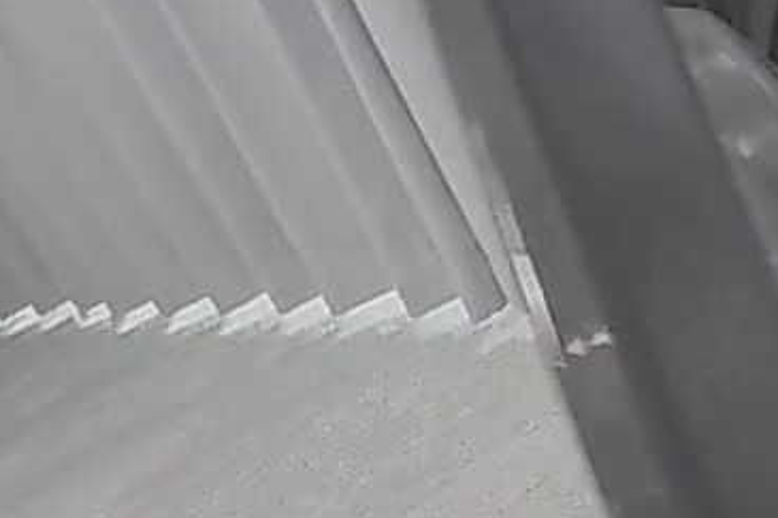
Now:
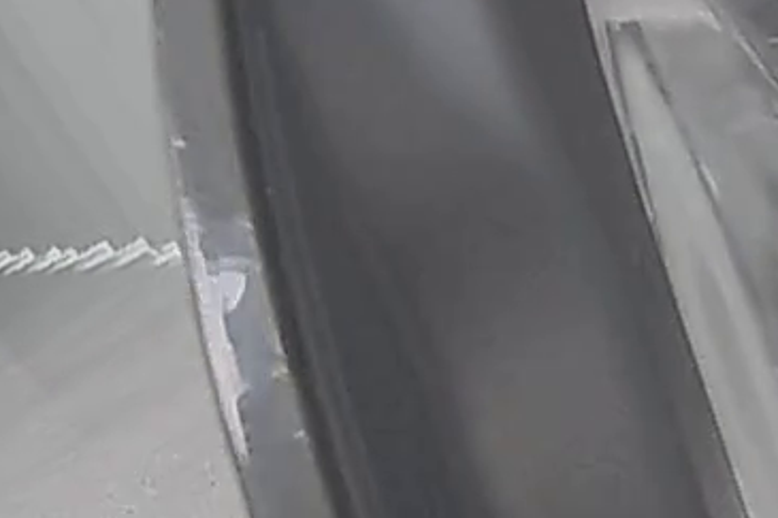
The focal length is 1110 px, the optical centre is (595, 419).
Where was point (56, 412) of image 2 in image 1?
out of view
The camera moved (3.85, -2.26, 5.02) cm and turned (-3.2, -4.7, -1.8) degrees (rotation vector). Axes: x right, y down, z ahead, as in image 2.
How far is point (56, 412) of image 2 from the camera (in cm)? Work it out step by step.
Match in image 1: out of view, so can't triangulate
Depth ≈ 198.2 cm
